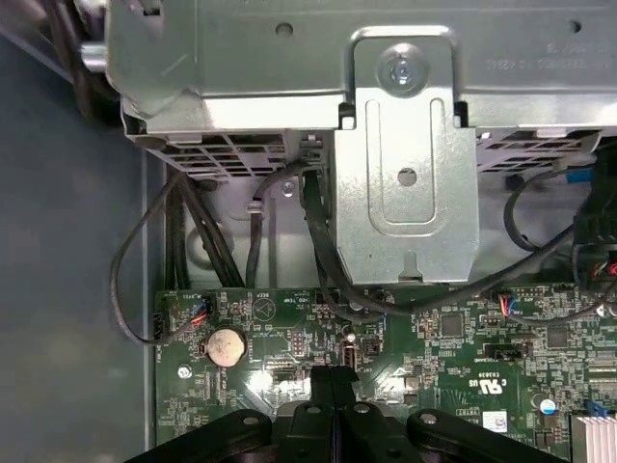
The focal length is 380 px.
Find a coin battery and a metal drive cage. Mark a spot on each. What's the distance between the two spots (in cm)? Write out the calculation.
Coin battery: pixel (227, 343), depth ≈ 20.3 cm
Metal drive cage: pixel (405, 174), depth ≈ 13.0 cm
Difference across the image ≈ 10.9 cm
Depth difference = 20.3 - 13.0 = 7.3 cm
Total distance = √(difference across the image² + depth difference²) = √(10.9² + 7.3²) = 13.1 cm
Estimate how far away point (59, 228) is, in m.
0.131
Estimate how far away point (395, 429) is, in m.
0.098
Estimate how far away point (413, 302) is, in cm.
19.7
